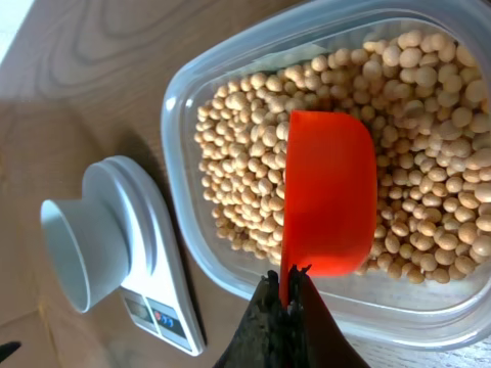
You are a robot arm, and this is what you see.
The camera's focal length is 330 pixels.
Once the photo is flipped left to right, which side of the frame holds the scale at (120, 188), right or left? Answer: right
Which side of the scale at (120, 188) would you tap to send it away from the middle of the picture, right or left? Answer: right
